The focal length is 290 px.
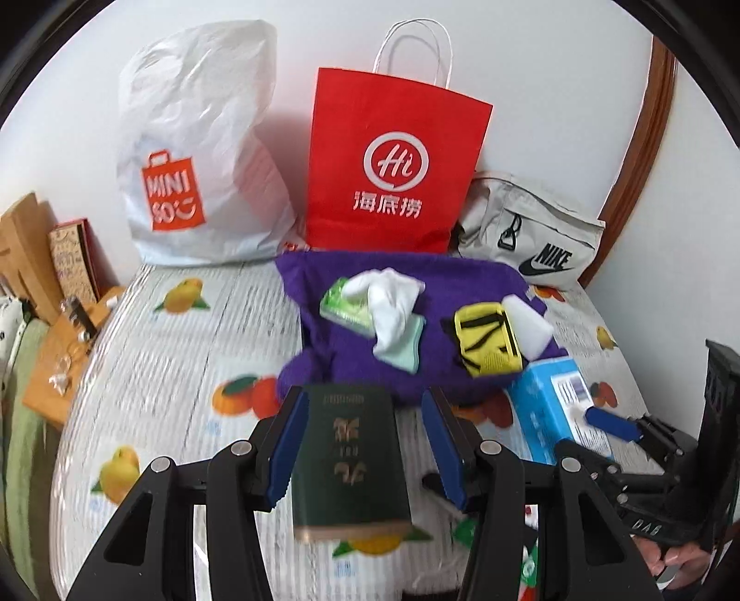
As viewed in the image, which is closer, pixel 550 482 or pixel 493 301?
pixel 550 482

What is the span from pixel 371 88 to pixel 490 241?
0.302 meters

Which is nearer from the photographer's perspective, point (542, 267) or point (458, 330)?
point (458, 330)

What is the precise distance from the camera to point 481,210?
416 mm

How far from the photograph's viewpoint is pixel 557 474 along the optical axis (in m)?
0.060

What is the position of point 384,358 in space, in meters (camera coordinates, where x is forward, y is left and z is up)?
(0.284, -0.019, -0.037)

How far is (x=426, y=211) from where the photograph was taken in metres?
0.383

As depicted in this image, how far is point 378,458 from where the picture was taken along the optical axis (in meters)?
0.180

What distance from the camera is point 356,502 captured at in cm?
15.7

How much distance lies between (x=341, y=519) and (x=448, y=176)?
0.400m

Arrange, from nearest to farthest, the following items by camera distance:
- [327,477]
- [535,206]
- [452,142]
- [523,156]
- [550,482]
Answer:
[550,482]
[327,477]
[452,142]
[535,206]
[523,156]

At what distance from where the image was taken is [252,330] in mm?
305

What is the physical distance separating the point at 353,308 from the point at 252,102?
258 mm

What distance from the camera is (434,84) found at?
13.03 inches

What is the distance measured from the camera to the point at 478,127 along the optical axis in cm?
28.8

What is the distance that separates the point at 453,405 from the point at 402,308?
0.117m

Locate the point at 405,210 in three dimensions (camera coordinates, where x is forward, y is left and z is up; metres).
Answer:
(0.382, -0.057, 0.159)

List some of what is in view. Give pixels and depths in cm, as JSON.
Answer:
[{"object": "green book", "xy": [349, 462], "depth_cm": 17.5}, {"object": "purple cloth", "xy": [370, 370], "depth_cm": 29.6}]
